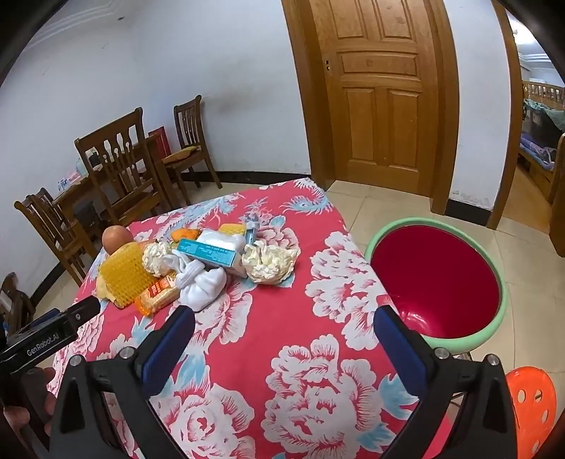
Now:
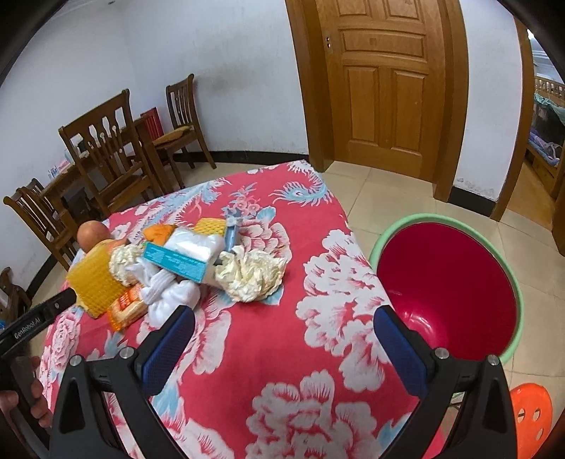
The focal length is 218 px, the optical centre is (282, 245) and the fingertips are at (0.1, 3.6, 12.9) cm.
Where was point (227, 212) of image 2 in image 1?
[246, 218]
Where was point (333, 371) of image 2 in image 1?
[337, 334]
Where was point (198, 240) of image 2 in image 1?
[225, 238]
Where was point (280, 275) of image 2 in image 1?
[292, 263]
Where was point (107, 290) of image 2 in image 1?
[136, 282]
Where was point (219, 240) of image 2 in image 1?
[242, 239]
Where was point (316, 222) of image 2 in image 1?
[320, 226]
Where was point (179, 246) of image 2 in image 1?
[208, 242]
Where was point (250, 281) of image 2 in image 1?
[269, 266]
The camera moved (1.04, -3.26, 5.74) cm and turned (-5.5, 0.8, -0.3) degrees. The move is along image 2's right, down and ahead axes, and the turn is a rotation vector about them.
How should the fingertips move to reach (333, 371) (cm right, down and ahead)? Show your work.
Match in image 1: (337, 334)
Lens distortion: too large to triangulate
Depth ≈ 15.4 cm
Right of the camera ≈ 4.1 cm
Down from the camera ≈ 10.3 cm
From the fingertips = (right, down, depth) - fingertips = (4.1, 10.3, 15.4) - (0.1, 3.6, 12.9) = (4.0, 6.7, 2.5) cm
Would the fingertips close on that exact spot? no
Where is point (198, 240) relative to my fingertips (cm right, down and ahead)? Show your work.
Match in image 1: (225, 238)
Lens distortion: too large to triangulate
Depth ≈ 22.8 cm
Right of the camera ≈ -9.3 cm
Down from the camera ≈ -0.5 cm
From the fingertips = (right, down, depth) - fingertips = (-9.3, -0.5, 22.8) - (0.1, 3.6, 12.9) = (-9.4, -4.1, 9.9) cm
Would the fingertips close on that exact spot? no
